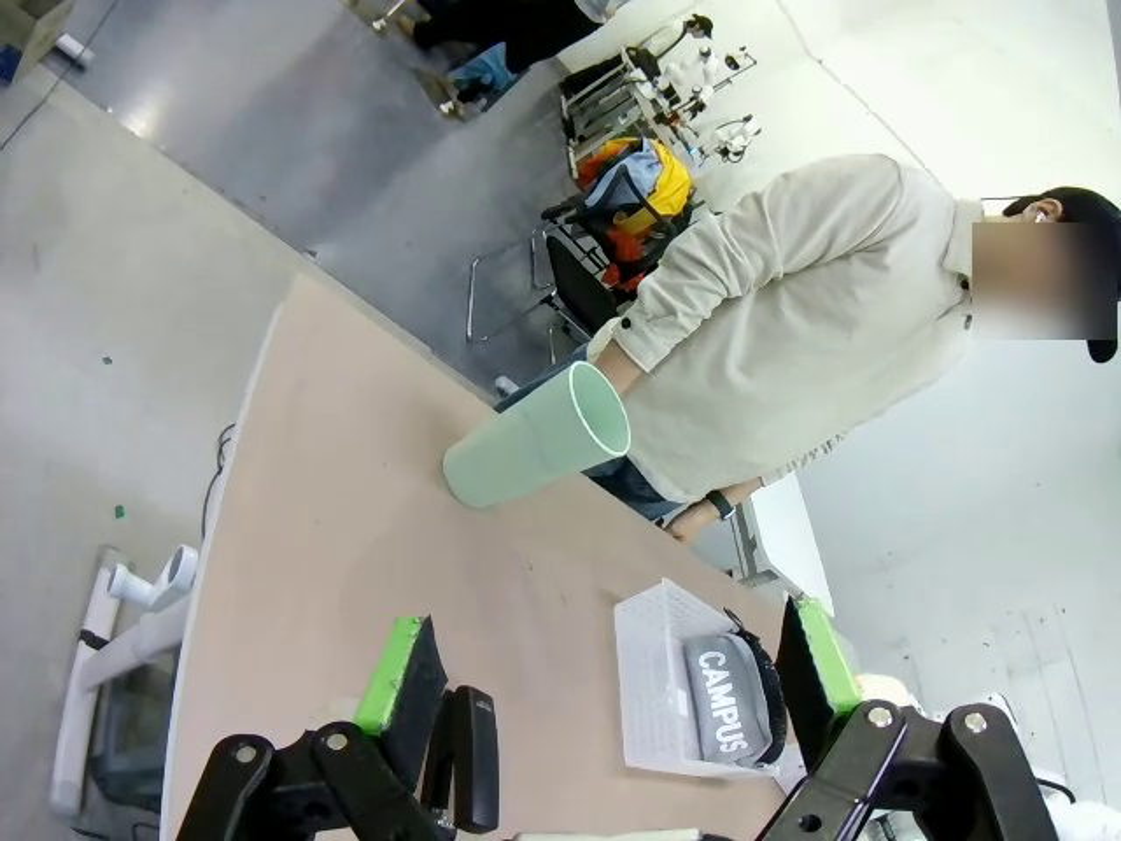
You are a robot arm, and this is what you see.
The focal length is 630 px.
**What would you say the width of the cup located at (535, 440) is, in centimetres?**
7.4

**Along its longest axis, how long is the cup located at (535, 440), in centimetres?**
17.3

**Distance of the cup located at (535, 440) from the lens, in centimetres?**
52.5

